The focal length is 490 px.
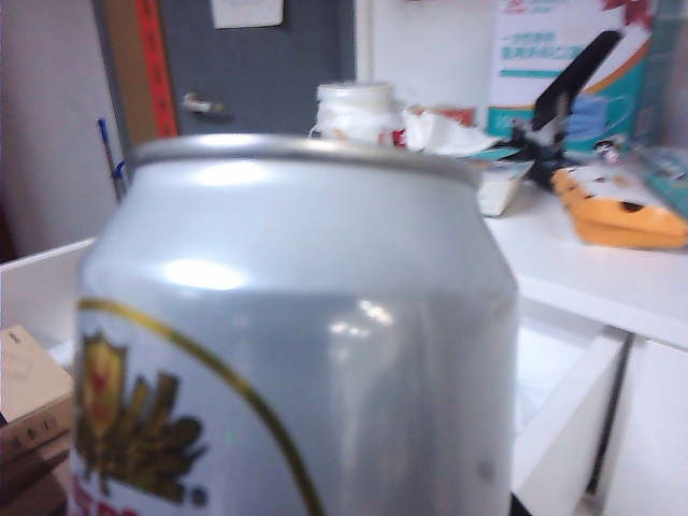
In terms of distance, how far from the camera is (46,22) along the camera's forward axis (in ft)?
5.819

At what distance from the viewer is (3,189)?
6.134 feet

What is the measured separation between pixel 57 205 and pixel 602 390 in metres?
2.211

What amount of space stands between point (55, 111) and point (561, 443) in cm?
213.9

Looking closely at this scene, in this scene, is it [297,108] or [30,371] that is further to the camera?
[297,108]

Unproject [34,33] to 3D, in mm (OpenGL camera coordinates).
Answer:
(-1136, 802, -1758)

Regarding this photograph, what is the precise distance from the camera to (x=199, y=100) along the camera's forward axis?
62.27 inches

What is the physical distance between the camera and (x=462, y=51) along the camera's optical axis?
1.091 meters

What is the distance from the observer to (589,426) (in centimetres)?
36.0

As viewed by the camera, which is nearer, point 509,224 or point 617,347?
point 617,347

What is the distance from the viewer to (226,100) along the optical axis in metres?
1.515

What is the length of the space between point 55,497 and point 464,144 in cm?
69.9

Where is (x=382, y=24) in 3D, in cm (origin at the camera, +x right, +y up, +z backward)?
(7.9, 57.2, -121.0)

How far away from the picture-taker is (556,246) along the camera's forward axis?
17.23 inches

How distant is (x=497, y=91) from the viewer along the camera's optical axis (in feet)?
2.806

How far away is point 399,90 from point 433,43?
0.145 m

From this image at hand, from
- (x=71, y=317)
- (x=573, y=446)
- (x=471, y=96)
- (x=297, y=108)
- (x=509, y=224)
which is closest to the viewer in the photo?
(x=573, y=446)

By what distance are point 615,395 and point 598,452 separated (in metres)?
0.058

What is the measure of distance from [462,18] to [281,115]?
56.6 cm

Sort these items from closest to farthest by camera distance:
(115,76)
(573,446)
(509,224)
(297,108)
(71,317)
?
(573,446)
(509,224)
(71,317)
(297,108)
(115,76)

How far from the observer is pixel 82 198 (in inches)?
82.77

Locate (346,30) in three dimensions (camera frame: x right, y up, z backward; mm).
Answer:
(-9, 571, -1241)

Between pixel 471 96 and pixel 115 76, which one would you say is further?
pixel 115 76
